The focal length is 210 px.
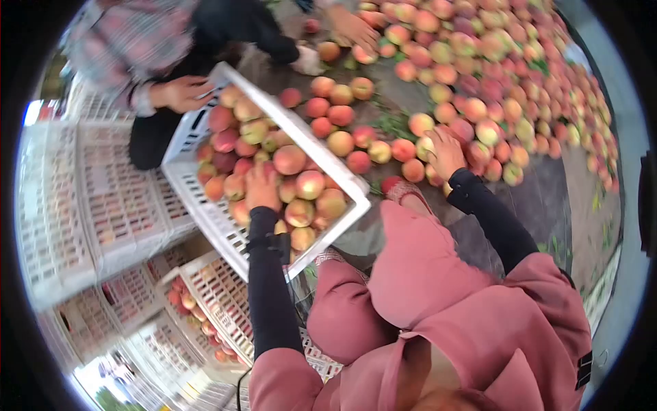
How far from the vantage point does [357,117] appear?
62.3cm

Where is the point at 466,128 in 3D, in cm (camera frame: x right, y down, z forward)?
(35.3, -20.0, 45.5)

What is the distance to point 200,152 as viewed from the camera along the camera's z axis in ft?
1.75

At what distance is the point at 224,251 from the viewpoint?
45.7 centimetres

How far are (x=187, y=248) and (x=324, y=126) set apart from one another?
2.922 ft

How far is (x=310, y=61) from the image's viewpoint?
58.1 cm

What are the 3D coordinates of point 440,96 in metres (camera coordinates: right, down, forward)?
(0.316, -0.319, 0.510)

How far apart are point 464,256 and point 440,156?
403mm

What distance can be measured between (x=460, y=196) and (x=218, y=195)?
645mm

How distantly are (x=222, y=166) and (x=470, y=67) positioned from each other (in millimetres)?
786

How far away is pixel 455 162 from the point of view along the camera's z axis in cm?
39.9

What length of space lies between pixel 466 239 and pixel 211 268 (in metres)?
0.92

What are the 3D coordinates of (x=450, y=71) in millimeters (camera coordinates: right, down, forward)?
(329, -373, 441)

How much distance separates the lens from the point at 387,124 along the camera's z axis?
60.6cm

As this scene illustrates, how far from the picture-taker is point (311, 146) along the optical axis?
0.40m

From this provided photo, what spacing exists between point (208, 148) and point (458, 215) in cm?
80.2

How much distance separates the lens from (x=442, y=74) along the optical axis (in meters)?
0.46

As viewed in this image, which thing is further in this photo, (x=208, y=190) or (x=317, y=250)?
(x=208, y=190)

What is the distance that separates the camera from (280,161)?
1.514 ft
